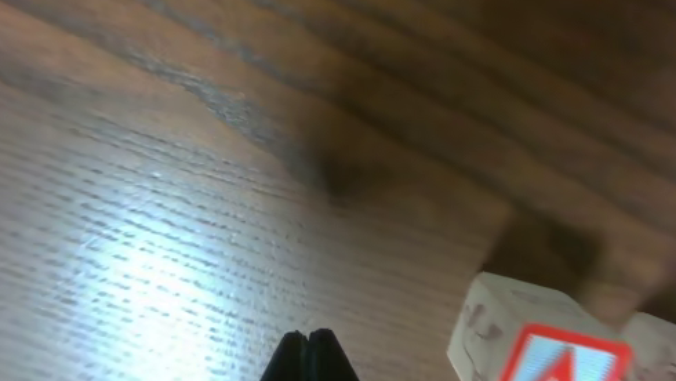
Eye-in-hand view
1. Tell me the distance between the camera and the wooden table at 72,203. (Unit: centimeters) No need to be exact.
I'd say 12 cm.
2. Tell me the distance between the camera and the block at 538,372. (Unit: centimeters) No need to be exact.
I'd say 11 cm.
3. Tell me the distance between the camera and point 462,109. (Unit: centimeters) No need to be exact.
I'd say 13 cm.
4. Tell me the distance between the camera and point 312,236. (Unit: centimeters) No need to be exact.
I'd say 13 cm.
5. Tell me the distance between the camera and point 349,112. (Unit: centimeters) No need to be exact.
I'd say 12 cm.
